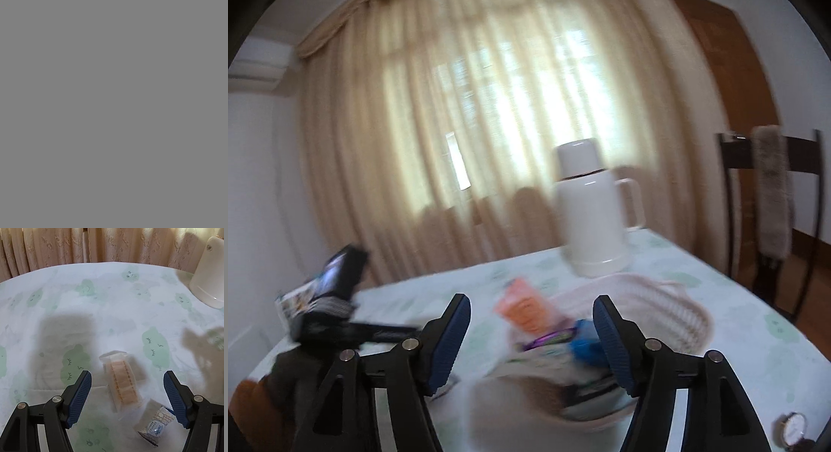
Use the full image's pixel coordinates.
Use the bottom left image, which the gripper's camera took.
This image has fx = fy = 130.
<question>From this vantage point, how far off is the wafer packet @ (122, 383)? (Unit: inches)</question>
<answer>6in</answer>
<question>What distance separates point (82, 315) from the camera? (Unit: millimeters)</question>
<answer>224mm</answer>
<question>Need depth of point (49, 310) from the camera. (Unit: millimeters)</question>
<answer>230mm</answer>
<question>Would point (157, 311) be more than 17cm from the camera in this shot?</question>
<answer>yes</answer>
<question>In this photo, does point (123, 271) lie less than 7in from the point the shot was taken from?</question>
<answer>no</answer>
